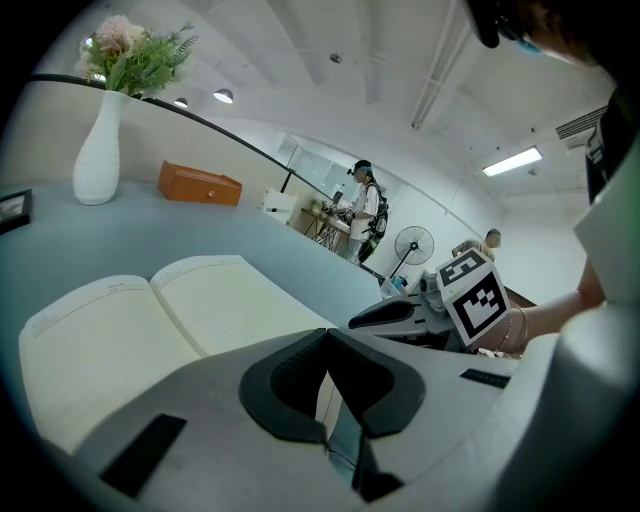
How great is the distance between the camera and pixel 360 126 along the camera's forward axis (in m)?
2.641

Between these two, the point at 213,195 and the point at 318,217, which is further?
the point at 318,217

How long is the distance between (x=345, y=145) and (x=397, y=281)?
3.088 metres

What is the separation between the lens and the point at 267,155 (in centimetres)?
76.2

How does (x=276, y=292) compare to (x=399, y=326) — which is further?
(x=276, y=292)

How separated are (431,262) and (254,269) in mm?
3700

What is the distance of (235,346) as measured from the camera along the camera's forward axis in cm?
11.5

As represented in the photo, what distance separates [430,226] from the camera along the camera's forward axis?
283.6 centimetres

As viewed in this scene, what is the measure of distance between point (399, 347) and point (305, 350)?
0.171ft

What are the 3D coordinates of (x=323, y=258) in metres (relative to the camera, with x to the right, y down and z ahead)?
(0.001, 0.006, 0.449)

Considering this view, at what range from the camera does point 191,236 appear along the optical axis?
0.698 ft

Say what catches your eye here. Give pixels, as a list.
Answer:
- background figures (363,211)

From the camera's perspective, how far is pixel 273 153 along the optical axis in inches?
127.66

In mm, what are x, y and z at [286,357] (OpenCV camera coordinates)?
(-18, 50, 65)

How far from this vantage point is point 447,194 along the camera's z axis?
2533 mm

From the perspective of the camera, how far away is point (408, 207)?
2905mm

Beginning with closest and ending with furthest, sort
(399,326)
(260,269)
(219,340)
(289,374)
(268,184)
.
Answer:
1. (289,374)
2. (219,340)
3. (399,326)
4. (260,269)
5. (268,184)

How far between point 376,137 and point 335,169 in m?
1.258
